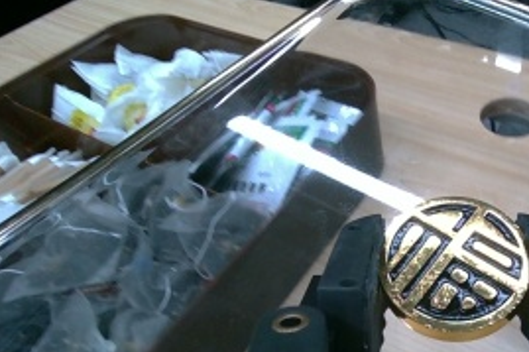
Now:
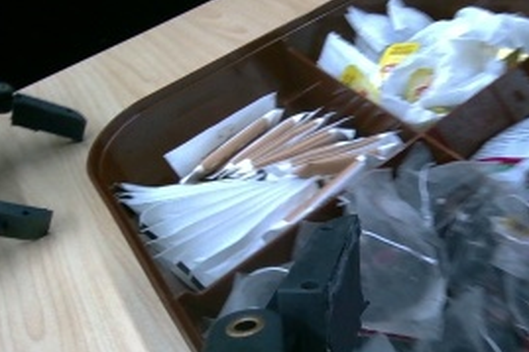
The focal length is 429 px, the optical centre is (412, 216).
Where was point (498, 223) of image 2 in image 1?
[172, 201]
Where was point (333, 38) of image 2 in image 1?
[59, 88]
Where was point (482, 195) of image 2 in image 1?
[165, 185]
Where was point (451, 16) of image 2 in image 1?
[170, 58]
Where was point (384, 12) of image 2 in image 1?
[112, 61]
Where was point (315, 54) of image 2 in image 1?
[49, 103]
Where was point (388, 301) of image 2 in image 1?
[90, 271]
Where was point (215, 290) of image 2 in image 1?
out of view
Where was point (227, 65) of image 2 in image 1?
out of view
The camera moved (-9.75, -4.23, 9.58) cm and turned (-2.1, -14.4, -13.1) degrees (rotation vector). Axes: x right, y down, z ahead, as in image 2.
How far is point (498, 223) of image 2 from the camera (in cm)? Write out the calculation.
Same point in image 1: (172, 201)
Lens distortion: small
Corrected for the turn = (172, 201) rotated by (2.1, 14.4, 13.1) degrees = (307, 150)
Disparity in x = 307 − 498 = -191 px
Pixels from centre = 307 − 412 = -105 px
Depth = (focal length × move right − pixels from centre × move ahead) ÷ disparity = (429 × (-9.75) − (-105) × 9.58) ÷ (-191) = (-4182.75 − (-1005.9)) ÷ (-191) = -3176.85 ÷ (-191) = 16.6 cm
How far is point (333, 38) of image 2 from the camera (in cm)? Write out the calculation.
Same point in image 1: (59, 88)
Lens distortion: small
Corrected for the turn = (59, 88) rotated by (2.1, 14.4, 13.1) degrees = (240, 34)
Disparity in x = 240 − 333 = -93 px
Pixels from centre = 240 − 412 = -172 px
Depth = (focal length × move right − pixels from centre × move ahead) ÷ disparity = (429 × (-9.75) − (-172) × 9.58) ÷ (-93) = (-4182.75 − (-1647.76)) ÷ (-93) = -2534.99 ÷ (-93) = 27.3 cm
